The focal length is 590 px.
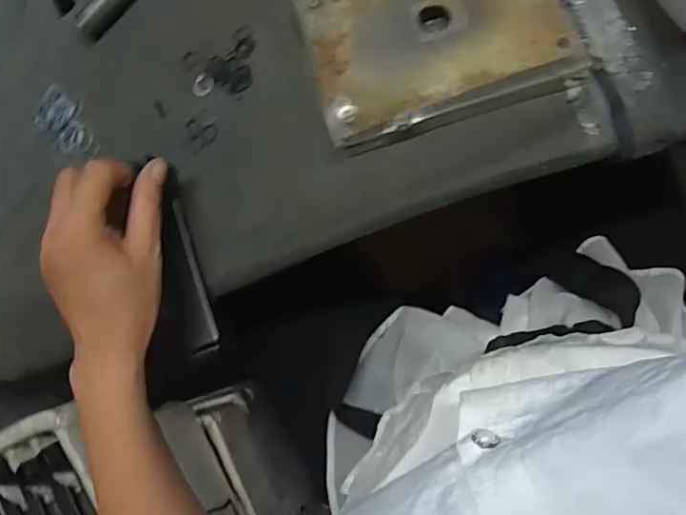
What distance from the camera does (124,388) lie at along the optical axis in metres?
0.304

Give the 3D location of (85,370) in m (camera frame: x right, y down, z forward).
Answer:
(-0.148, 0.062, 0.305)

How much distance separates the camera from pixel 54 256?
0.977 ft

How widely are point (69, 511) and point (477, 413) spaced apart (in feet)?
1.353

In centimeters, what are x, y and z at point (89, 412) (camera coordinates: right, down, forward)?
(-14.9, 8.6, 30.7)

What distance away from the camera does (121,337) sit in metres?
0.302

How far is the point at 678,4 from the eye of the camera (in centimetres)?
29.7

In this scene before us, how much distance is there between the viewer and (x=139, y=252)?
31.5 cm

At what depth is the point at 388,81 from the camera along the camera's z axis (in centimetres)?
33.2

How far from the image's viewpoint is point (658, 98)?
0.294 m

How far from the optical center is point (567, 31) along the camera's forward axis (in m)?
0.307

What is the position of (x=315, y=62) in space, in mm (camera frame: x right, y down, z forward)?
(-20, -117, 344)

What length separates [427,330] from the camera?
1.511 feet

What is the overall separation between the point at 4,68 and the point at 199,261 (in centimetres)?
26.2
